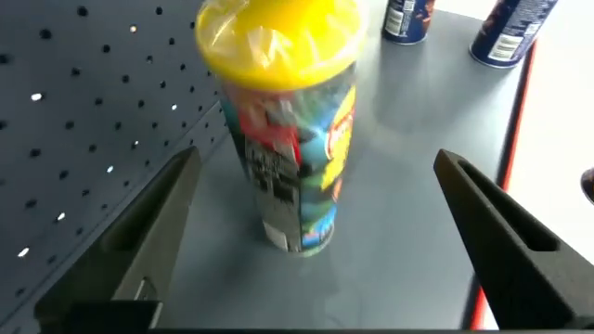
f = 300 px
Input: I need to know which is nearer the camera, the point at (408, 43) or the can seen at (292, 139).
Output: the can seen at (292, 139)
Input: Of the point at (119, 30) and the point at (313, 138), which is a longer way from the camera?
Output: the point at (119, 30)
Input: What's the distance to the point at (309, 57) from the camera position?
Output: about 0.114 metres
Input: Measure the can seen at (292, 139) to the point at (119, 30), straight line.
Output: about 0.160 metres
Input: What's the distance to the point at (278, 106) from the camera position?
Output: about 0.129 metres
